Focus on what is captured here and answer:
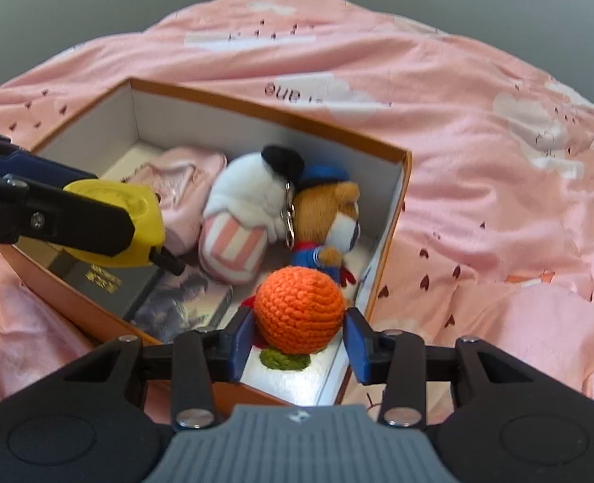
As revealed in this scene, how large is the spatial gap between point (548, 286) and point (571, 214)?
247 mm

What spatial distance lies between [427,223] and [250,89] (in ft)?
0.946

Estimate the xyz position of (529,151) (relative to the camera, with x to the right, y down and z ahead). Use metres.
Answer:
(0.355, -0.135, 0.443)

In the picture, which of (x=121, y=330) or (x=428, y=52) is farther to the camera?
(x=428, y=52)

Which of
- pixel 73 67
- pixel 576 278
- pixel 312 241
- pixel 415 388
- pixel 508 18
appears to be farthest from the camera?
pixel 508 18

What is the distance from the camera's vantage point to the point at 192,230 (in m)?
0.277

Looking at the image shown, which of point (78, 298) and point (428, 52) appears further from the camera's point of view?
point (428, 52)

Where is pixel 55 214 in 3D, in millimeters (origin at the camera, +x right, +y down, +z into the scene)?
(-80, -8, 97)

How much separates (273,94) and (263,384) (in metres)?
0.364

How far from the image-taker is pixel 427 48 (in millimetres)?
454

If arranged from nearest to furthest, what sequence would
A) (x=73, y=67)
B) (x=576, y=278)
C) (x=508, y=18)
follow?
(x=576, y=278)
(x=73, y=67)
(x=508, y=18)

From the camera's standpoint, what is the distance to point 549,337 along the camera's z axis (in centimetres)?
20.5

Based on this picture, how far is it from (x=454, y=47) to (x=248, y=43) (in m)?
0.331

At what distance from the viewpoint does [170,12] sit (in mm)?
1483

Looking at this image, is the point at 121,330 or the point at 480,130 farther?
the point at 480,130

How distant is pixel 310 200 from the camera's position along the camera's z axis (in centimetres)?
27.5

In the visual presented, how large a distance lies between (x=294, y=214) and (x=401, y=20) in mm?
787

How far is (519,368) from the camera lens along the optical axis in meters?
0.070

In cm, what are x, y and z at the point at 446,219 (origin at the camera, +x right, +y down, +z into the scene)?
(16.2, -2.3, 36.0)

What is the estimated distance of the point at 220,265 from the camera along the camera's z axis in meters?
0.265

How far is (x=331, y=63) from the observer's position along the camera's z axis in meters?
0.465

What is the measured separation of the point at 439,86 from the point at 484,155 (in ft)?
0.440

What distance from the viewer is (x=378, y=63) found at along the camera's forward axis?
18.19 inches
